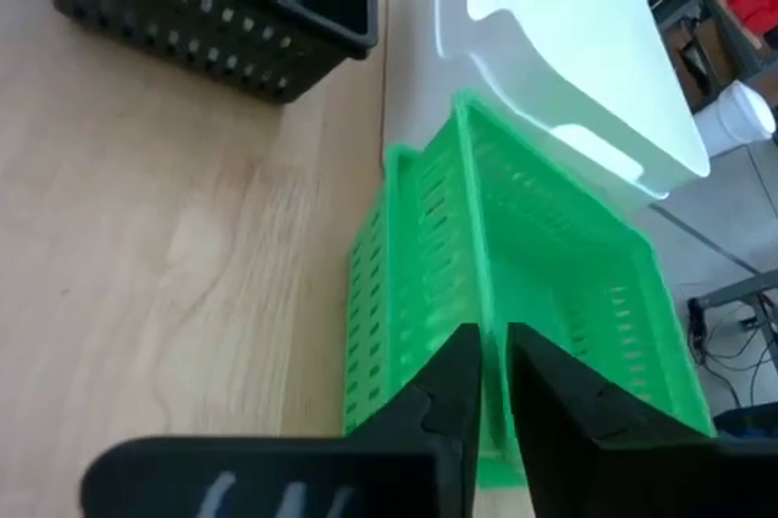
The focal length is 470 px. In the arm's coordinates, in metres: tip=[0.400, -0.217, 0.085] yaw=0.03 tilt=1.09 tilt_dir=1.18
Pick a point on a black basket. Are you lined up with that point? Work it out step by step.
Black basket: at (264, 45)
Going straight down, the gripper lands at: (329, 419)
Gap right in the picture ≈ -0.063 m
Gap up in the picture ≈ 0.114 m
Picture right, in the arm's axes = (cos(yaw), sin(yaw)) = (cos(0.03), sin(0.03)) = (1.000, 0.030)
Picture up, in the arm's axes = (-sin(yaw), cos(yaw)) = (-0.030, 1.000)
Move = gap right · picture right + gap up · picture up = -0.063 · (1.000, 0.030) + 0.114 · (-0.030, 1.000) = (-0.066, 0.112) m
New position = tip + move = (0.400, -0.217) + (-0.066, 0.112) = (0.334, -0.105) m
Length of the move = √((-0.066)² + 0.112²) = 0.130 m
Lined up (within 0.02 m)? 0.130 ≥ 0.02, so no
